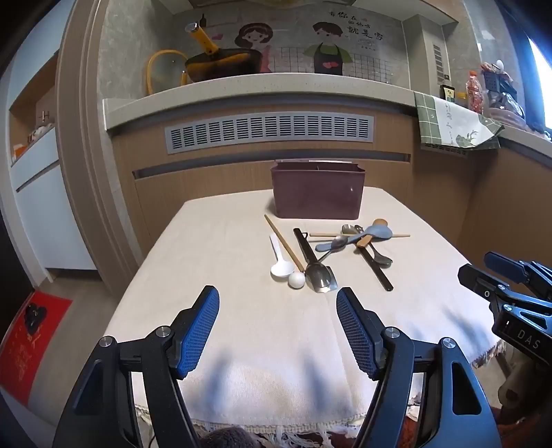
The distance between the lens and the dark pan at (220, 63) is 531 mm.
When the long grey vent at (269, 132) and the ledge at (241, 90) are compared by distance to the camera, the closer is the ledge.
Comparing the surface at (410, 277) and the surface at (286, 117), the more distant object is the surface at (286, 117).
